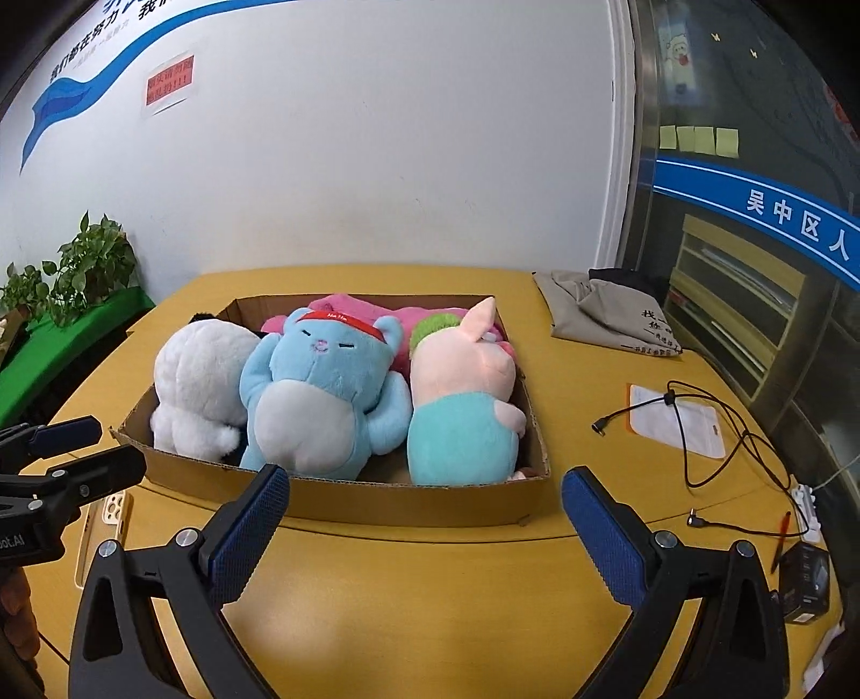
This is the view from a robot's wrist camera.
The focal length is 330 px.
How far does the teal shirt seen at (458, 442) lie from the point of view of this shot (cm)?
26.2 centimetres or so.

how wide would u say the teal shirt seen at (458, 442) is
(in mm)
96 millimetres wide.

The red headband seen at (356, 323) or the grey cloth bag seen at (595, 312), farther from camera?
The grey cloth bag is further away.

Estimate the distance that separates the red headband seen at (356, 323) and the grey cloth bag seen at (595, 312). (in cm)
approx 50.5 centimetres

